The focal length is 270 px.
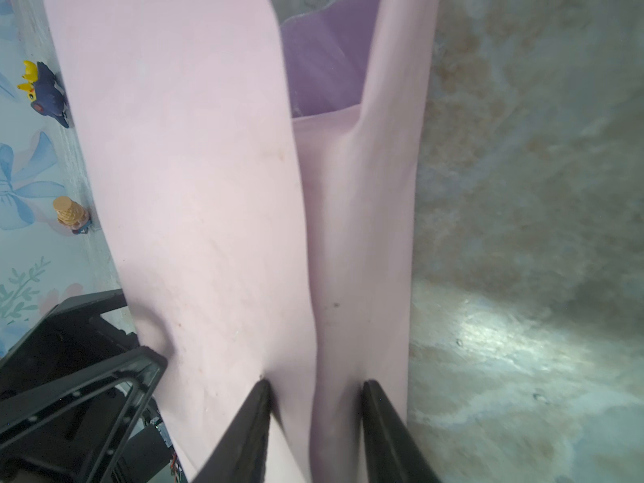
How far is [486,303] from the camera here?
11.6cm

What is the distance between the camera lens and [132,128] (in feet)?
0.293

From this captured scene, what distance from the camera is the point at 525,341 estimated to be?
0.110 m

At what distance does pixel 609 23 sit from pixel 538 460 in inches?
6.00

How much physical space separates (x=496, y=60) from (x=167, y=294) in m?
0.154

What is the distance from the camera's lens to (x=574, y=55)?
0.085 m

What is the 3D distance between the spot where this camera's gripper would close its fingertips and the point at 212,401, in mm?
58

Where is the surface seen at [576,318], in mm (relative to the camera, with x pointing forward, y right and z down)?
(99, 93, 26)

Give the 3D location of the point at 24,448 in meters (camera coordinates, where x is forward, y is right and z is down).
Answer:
(0.119, -0.133, 0.086)

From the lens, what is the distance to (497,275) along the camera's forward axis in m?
0.111

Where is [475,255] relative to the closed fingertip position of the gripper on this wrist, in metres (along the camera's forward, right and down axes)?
(0.019, 0.064, -0.045)

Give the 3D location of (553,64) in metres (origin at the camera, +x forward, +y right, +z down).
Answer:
(0.088, 0.075, -0.053)

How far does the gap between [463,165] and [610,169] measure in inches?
1.65

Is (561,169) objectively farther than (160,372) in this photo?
No

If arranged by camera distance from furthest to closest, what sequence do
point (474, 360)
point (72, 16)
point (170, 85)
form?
point (474, 360)
point (72, 16)
point (170, 85)

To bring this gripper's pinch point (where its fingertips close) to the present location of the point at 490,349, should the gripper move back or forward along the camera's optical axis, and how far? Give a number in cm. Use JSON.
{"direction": "forward", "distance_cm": 2.3}

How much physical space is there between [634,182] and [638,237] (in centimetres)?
1.6

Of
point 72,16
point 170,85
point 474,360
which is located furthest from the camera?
point 474,360

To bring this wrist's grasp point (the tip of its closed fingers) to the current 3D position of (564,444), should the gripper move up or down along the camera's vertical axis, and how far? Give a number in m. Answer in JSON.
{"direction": "down", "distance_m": 0.026}

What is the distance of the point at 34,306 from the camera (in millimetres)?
513

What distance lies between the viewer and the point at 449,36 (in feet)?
0.336

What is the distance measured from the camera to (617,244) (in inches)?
3.50

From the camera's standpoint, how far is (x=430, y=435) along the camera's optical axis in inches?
5.77

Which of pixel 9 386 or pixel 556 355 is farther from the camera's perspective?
pixel 9 386

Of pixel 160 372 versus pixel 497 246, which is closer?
pixel 497 246

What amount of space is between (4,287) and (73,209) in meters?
0.244
